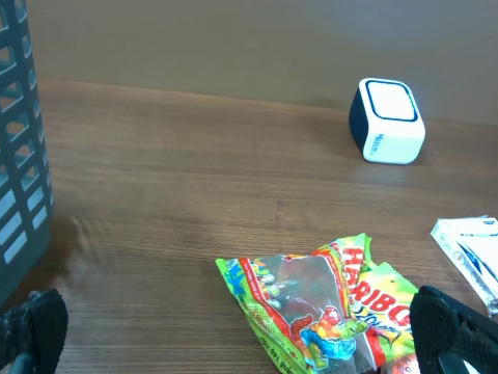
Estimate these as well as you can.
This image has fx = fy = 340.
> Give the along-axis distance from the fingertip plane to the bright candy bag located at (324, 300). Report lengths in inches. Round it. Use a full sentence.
The gripper's remaining advance to be level with the bright candy bag located at (324, 300) is 5 inches.
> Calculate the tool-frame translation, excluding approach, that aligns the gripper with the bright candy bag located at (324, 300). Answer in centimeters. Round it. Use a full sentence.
The alignment correction needed for the bright candy bag located at (324, 300) in the gripper frame is 7 centimeters to the right and 13 centimeters down.
